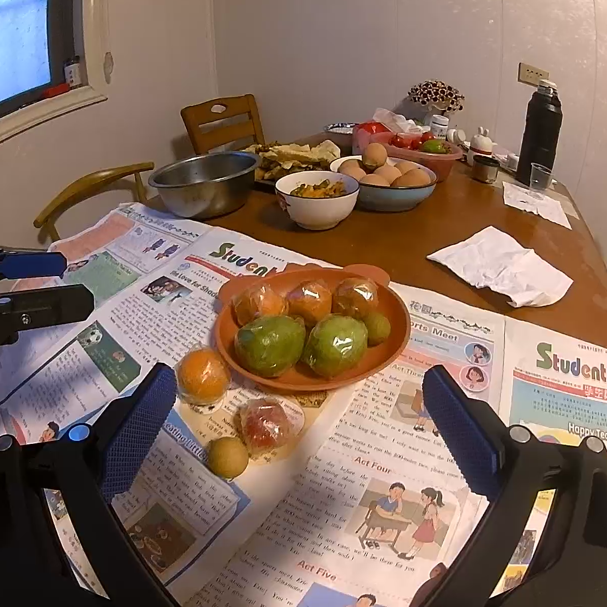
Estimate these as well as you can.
open gripper how much for the large green fruit near [270, 345]? Round it. Reply in plain English.
Answer: Around 5 centimetres across.
distance from the large green fruit near [270, 345] to the orange bowl near [388, 297]? Round it. Reply in plain English.
Answer: I'd say 12 centimetres.
Which is farther from the spot the photo was taken from, the large green fruit near [270, 345] or the orange bowl? Reply in plain English.
Answer: The orange bowl sits farther back.
